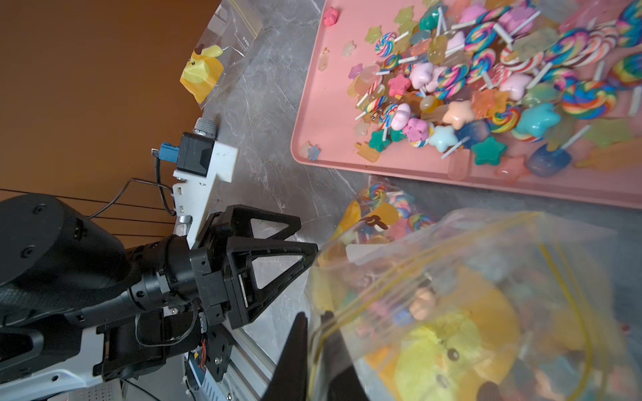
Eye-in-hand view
**Question:** Estimate depth: the surface at (58,387). Answer in cm.
**Answer:** ~26.7 centimetres

**Question:** Estimate depth: the surface at (400,103). Answer in cm.
**Answer:** ~24.0 centimetres

**Question:** Estimate depth: the surface at (458,77). Answer in cm.
**Answer:** ~19.7 centimetres

**Question:** Estimate depth: the surface at (465,185). Answer in cm.
**Answer:** ~19.7 centimetres

